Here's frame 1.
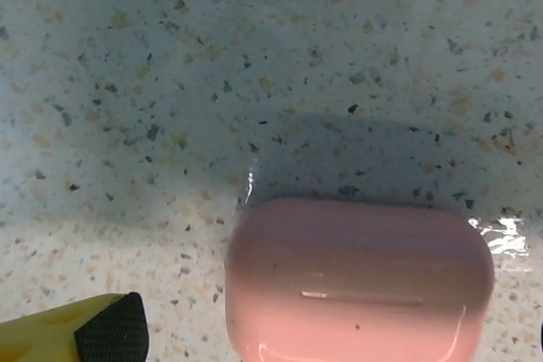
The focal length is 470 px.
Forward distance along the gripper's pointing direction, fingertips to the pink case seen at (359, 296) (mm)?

6 millimeters

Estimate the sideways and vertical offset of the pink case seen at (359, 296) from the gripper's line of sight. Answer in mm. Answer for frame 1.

3 millimeters right; 0 millimeters up

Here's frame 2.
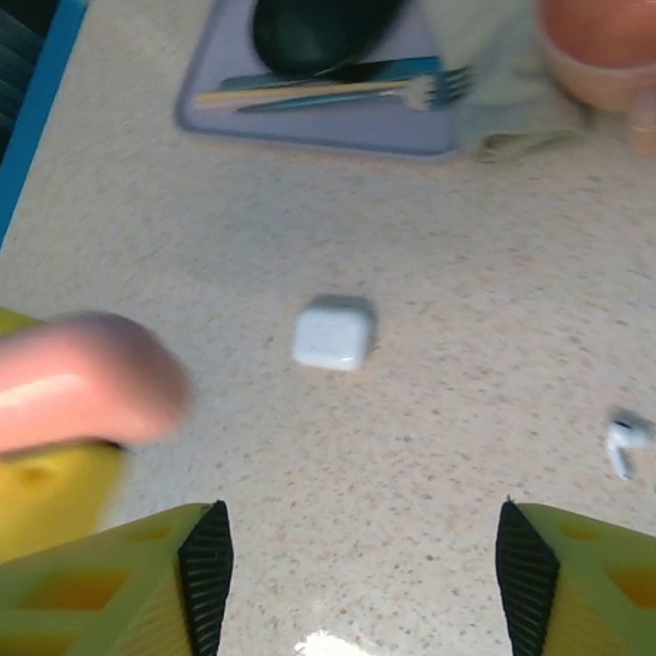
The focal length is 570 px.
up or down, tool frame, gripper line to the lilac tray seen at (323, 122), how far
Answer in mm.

11 millimeters up

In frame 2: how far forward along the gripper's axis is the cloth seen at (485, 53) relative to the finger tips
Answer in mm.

360 millimeters

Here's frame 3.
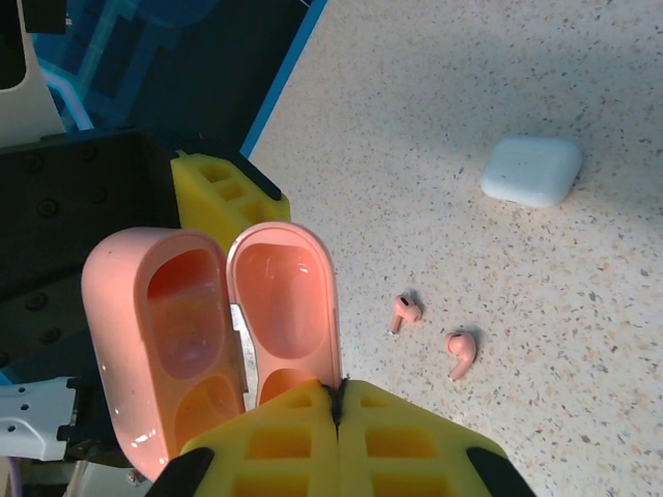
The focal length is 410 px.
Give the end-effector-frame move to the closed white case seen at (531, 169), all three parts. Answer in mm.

121 millimeters right; 8 millimeters up; 179 millimeters forward

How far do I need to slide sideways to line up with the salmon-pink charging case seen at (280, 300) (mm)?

13 millimeters left

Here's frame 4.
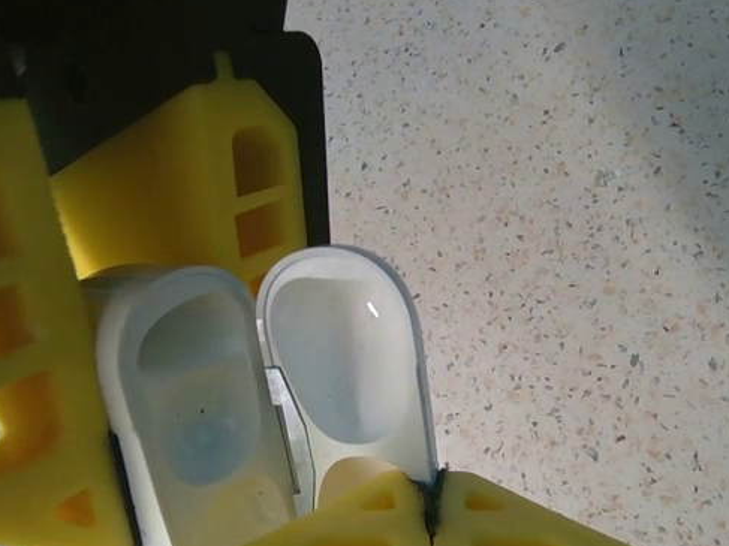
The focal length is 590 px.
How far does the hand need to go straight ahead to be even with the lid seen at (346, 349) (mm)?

8 millimeters

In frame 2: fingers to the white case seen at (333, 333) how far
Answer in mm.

305 millimeters

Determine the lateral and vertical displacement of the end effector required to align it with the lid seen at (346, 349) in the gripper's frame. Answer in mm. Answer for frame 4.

14 millimeters left; 24 millimeters up

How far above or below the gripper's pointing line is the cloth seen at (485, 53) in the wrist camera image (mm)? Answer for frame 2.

65 millimeters up

